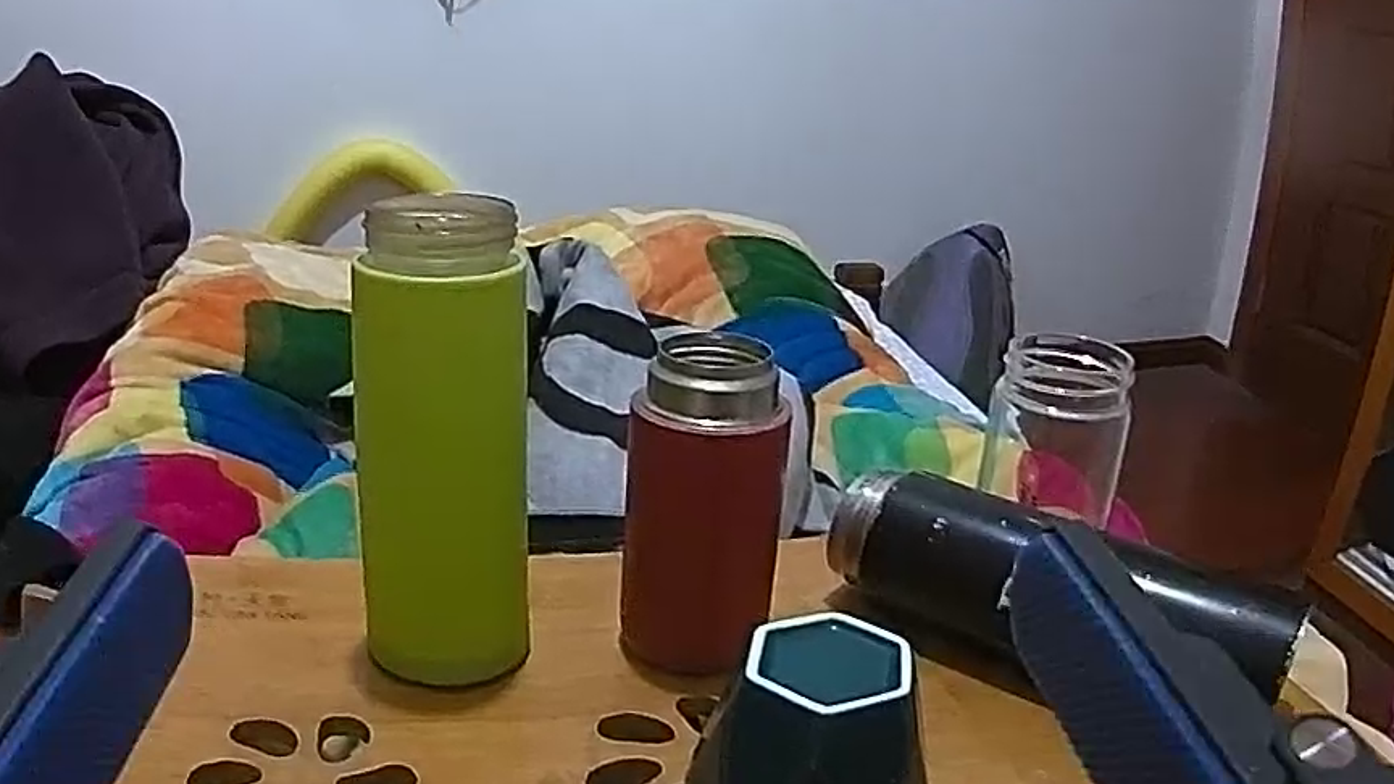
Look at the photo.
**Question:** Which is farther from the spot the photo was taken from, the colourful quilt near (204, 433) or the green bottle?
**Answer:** The colourful quilt is further.

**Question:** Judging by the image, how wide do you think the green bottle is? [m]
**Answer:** Roughly 0.060m.

